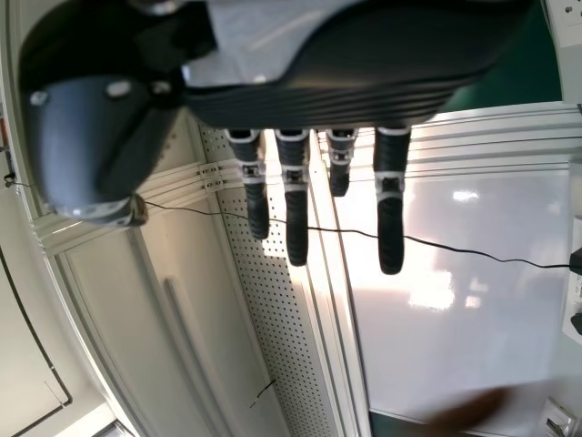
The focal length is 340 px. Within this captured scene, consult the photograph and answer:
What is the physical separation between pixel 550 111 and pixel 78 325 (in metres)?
0.969

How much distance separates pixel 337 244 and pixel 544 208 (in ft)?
1.444

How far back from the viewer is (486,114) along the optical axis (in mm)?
524

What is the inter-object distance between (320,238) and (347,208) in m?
0.105

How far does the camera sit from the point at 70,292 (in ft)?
1.957

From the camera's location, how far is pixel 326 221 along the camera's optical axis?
78.0cm

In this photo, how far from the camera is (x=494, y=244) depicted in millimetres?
591

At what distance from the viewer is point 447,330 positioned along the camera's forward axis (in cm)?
70.3

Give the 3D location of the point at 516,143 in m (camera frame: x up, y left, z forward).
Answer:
(0.127, -0.349, 0.513)

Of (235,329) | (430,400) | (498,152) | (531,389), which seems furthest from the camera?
(235,329)

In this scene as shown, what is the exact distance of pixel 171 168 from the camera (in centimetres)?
83.3

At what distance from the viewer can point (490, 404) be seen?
0.691 m

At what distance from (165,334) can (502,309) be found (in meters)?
0.783

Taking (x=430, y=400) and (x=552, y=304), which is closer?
(x=552, y=304)

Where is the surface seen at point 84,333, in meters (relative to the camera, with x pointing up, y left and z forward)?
(-0.244, 0.479, 0.612)

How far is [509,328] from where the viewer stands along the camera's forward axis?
0.618 metres

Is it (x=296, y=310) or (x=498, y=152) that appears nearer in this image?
(x=498, y=152)

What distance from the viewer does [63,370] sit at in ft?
6.652

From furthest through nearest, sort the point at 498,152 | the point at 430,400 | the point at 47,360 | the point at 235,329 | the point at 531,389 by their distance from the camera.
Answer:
the point at 47,360, the point at 235,329, the point at 430,400, the point at 531,389, the point at 498,152

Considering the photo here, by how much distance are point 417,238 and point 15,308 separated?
2601mm

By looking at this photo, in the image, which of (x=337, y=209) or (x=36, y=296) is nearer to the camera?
(x=337, y=209)

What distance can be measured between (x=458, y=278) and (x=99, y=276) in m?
0.762

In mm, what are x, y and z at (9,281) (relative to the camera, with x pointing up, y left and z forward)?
(-461, 2190, 1888)
